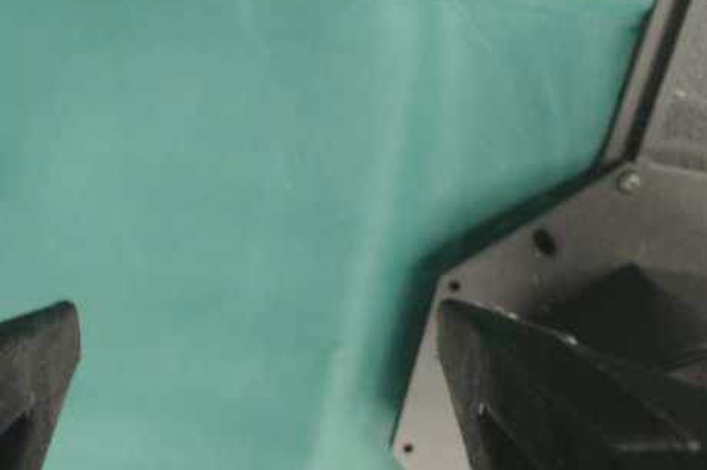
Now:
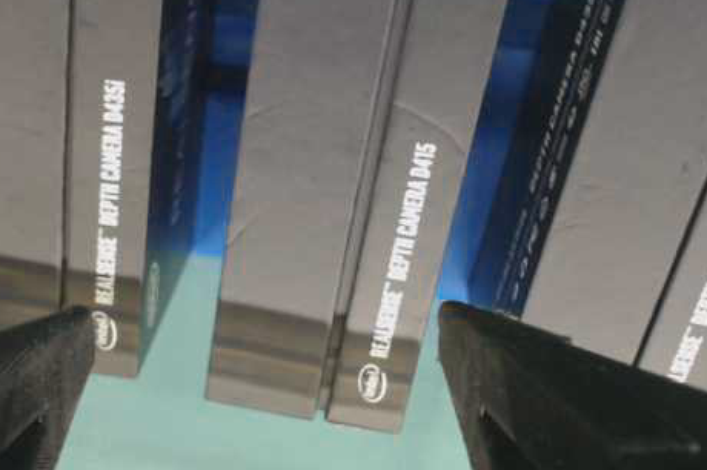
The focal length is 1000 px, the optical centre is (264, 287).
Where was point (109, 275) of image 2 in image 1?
out of view
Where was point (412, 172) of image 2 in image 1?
out of view
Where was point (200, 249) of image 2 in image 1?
out of view
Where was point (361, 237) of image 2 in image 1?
out of view
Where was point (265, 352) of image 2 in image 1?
out of view
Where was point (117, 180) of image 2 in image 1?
out of view
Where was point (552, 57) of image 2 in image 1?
out of view
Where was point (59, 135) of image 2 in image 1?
out of view
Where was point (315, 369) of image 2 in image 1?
out of view
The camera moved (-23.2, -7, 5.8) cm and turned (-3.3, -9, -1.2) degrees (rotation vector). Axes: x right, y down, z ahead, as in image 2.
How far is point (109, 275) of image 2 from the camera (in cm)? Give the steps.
Same point in image 1: out of view, so can't triangulate
Estimated depth: about 25.9 cm
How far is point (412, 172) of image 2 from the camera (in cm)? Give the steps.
Same point in image 1: out of view, so can't triangulate
Estimated depth: about 23.5 cm
